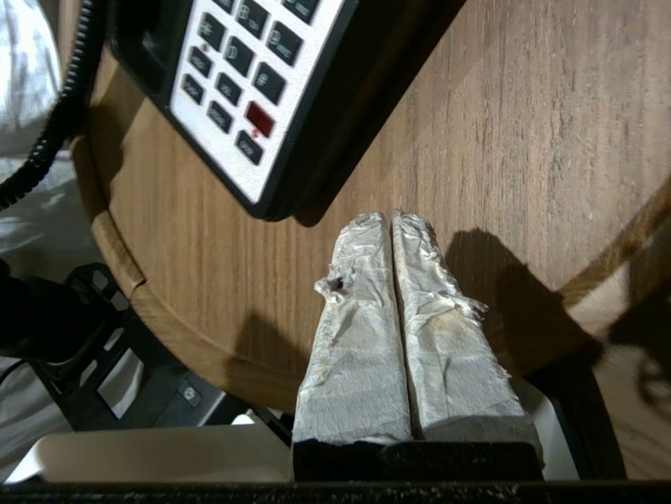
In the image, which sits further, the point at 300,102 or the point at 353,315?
the point at 300,102

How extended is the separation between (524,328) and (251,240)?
13.6 centimetres

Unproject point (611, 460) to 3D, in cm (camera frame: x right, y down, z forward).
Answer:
(41.4, 31.3, 65.8)

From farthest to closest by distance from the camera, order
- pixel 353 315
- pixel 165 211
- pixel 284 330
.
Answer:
pixel 165 211, pixel 284 330, pixel 353 315

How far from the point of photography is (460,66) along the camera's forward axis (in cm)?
16.9

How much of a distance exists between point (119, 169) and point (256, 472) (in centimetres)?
23.4

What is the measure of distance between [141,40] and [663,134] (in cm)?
23.6

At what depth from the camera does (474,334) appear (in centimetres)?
8.5

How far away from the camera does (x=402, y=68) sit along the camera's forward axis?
0.562 feet

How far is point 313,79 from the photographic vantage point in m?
0.150

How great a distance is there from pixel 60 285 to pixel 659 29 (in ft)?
1.771

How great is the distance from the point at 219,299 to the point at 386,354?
17.8 centimetres

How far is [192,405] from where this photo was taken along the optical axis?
1.453 ft

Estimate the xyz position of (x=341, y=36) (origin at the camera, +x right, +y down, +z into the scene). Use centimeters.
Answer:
(0.2, -6.7, 14.0)

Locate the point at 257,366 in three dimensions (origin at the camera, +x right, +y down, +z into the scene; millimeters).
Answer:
(-39, 57, 228)

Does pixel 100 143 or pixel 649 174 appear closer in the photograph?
pixel 649 174

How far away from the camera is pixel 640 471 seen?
0.638m

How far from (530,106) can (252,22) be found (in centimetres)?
10.4

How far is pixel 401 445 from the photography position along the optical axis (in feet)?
0.212

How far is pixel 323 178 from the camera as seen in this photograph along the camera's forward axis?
189 millimetres

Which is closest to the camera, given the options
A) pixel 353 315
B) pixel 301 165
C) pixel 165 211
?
pixel 353 315

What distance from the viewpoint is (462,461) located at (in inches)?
2.47

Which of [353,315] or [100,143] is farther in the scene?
[100,143]
